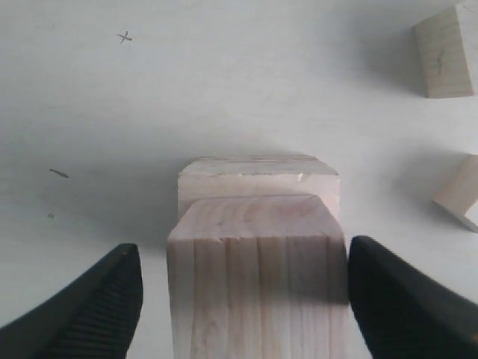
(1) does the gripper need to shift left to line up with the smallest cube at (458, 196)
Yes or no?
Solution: no
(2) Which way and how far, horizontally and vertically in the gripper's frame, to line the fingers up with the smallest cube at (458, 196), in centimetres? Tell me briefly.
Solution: It's 13.8 cm right and 2.6 cm down.
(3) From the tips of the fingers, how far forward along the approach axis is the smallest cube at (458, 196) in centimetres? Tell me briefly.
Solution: Looks like 10.8 cm.
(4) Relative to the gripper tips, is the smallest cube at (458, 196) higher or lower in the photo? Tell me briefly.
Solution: The smallest cube at (458, 196) is higher in the photo.
